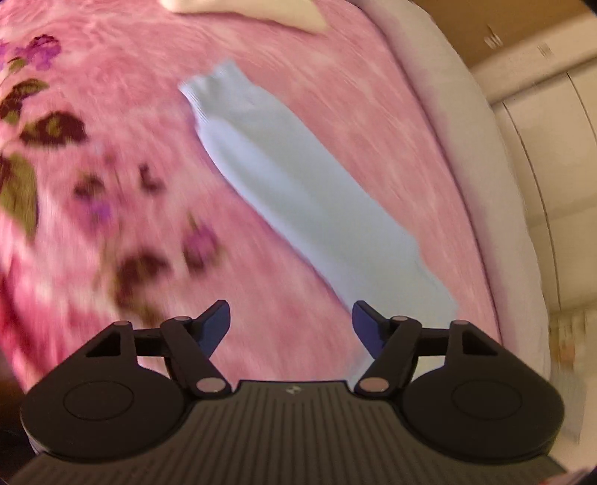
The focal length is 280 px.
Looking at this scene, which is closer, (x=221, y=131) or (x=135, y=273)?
(x=135, y=273)

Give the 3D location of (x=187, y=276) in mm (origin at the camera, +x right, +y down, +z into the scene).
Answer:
(-78, 18, 193)

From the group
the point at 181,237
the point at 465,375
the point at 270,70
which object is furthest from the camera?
the point at 270,70

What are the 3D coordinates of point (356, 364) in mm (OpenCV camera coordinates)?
(67, 124, 287)

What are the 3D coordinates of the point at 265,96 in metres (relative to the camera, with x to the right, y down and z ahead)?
(-0.033, -0.168, 0.272)

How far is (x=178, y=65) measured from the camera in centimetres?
22.2

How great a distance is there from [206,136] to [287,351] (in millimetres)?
200

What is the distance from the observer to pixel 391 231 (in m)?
0.375

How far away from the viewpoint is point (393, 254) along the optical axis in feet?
1.210

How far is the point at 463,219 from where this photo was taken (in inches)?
22.46

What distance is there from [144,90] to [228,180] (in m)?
0.119

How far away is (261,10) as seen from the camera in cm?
30.4

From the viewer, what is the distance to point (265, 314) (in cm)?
22.9

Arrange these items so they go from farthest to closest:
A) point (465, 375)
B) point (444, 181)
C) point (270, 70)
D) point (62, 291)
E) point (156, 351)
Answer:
point (444, 181) > point (270, 70) > point (62, 291) > point (156, 351) > point (465, 375)

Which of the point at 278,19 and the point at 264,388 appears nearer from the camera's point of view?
the point at 264,388

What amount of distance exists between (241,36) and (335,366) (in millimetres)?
415

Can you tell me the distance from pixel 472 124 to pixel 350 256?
582 millimetres

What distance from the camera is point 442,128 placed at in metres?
0.590

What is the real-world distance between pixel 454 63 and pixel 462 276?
1.863ft

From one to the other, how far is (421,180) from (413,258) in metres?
0.167

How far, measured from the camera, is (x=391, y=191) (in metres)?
0.397

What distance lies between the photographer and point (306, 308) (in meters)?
0.259

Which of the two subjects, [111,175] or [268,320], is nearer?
[111,175]
